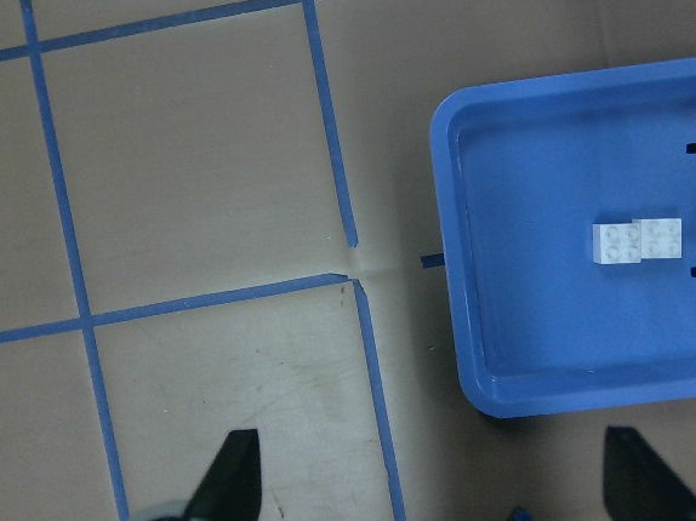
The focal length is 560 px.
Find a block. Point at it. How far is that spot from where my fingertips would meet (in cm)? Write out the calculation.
Where the fingertips would meet: pixel (434, 434), depth ~ 16.0 cm
Block: pixel (615, 241), depth ~ 45.2 cm
Forward = object depth - fingertip depth = 45.2 - 16.0 = 29.2 cm
Right of the fingertips ~ 16.8 cm
Down from the fingertips ~ -5.0 cm
Total distance = sqrt(forward**2 + right**2 + down**2) = sqrt(29.2**2 + 16.8**2 + (-5.0)**2) = 34.1 cm
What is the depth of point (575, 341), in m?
0.477
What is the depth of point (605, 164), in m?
0.470
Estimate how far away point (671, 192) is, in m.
0.470
